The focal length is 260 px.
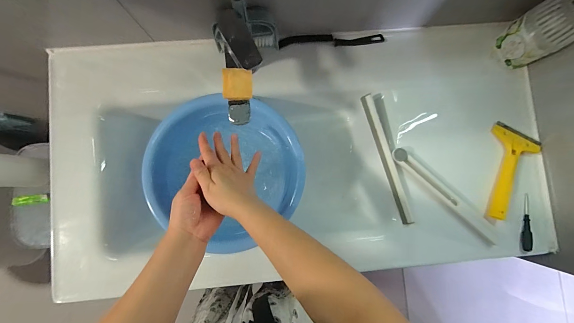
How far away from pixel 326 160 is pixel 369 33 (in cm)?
31.4

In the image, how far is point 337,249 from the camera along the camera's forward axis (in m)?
0.62

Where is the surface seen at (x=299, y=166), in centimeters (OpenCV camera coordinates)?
(2.7, 1.0, 54.5)

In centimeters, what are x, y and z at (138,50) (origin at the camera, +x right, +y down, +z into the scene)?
(-29.9, -22.4, 53.6)

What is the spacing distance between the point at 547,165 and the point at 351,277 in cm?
55.6

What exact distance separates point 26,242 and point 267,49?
0.66 metres

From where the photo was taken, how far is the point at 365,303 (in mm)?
288

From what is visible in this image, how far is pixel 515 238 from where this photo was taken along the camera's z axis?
0.54m

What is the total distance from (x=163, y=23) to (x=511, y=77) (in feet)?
2.51

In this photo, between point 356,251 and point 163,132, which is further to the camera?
point 356,251

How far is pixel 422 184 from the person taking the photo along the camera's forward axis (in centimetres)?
54.2

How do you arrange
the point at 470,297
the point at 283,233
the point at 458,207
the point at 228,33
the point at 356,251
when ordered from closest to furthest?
the point at 283,233, the point at 228,33, the point at 458,207, the point at 356,251, the point at 470,297

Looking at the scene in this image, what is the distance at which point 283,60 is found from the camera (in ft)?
1.83

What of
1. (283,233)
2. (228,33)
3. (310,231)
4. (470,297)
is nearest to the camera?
(283,233)

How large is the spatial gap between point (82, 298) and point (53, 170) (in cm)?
25.8

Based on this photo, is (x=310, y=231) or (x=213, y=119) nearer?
(x=213, y=119)

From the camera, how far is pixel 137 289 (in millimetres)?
334

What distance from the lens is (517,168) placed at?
0.56 m

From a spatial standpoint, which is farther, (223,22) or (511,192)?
(511,192)

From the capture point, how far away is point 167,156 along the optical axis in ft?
1.84

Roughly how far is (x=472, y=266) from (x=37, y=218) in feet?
6.47

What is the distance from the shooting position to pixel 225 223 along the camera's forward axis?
54.7cm

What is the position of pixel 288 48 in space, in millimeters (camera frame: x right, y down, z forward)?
(4, -242, 560)
